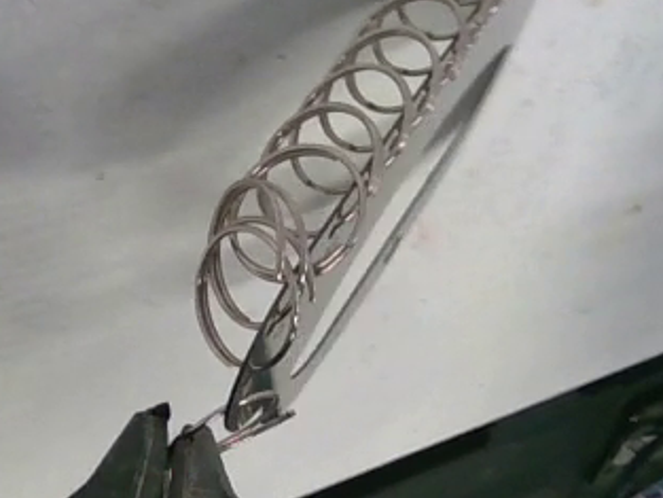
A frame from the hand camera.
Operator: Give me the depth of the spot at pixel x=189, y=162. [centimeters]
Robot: 19.6cm
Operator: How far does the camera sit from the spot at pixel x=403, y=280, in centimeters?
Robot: 27.2cm
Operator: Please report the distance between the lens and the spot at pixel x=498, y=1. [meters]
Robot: 0.163m
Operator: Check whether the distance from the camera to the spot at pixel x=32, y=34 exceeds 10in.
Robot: nope
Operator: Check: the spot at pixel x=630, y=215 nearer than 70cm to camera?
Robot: yep
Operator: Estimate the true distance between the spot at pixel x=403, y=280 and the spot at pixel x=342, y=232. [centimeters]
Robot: 12.4cm
